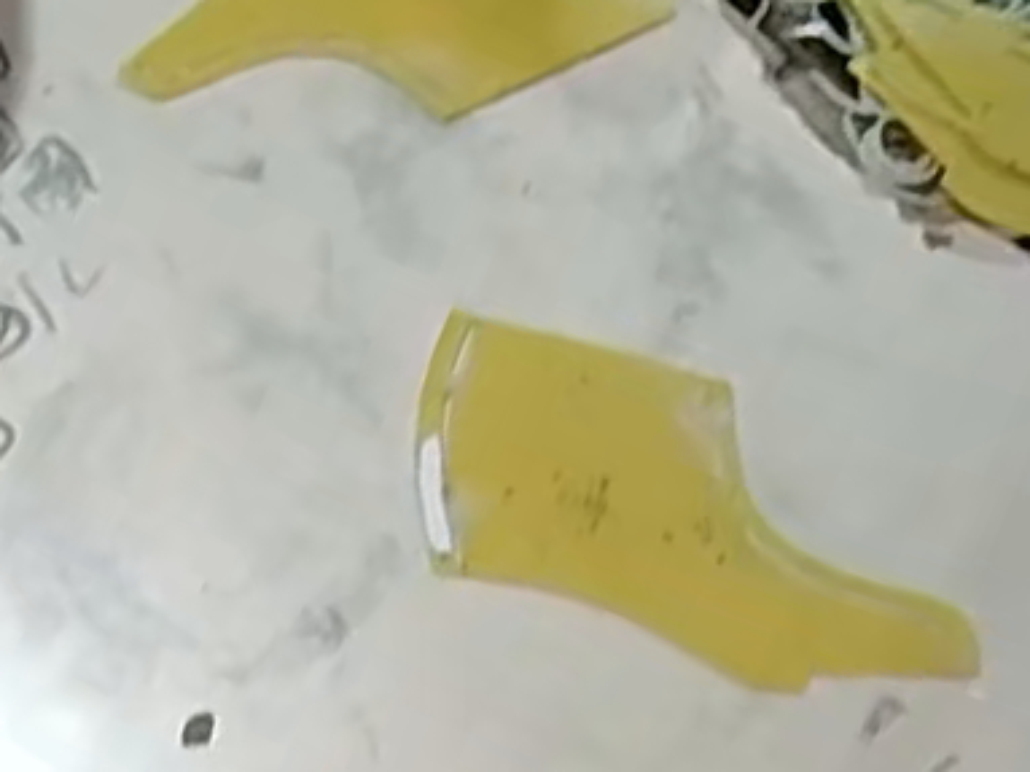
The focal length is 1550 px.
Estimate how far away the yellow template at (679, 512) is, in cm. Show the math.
Opposite edges: (414, 424), (977, 637)
True size: about 15.2 cm
Size in pixels = sqrt((977 - 414)^2 + (637 - 424)^2) = 602 px
Depth = focal length * true size / size in pixels = 1550 * 15.2 / 602 = 39.1 cm
